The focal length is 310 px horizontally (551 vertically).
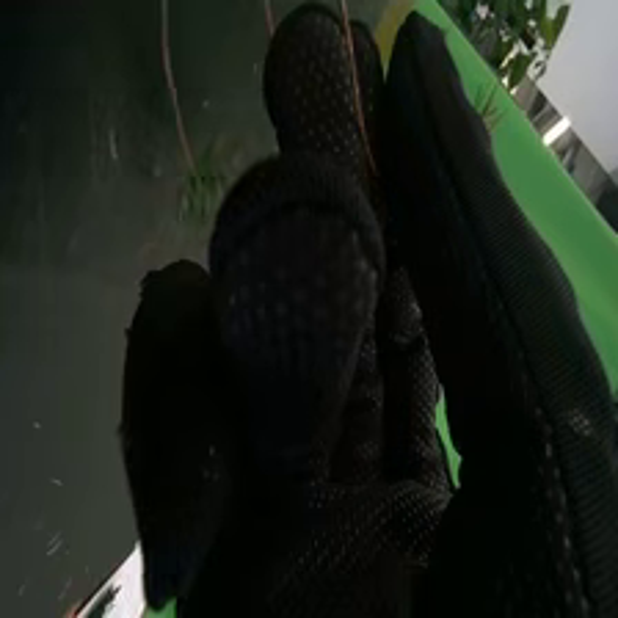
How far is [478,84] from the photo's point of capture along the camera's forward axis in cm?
119.1

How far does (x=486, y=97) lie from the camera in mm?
1195

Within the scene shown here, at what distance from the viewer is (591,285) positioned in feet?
3.800

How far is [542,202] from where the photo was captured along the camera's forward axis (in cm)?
116.9

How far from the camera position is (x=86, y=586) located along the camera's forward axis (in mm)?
205

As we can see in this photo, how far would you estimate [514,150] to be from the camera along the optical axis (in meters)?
1.179

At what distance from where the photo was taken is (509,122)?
46.68 inches
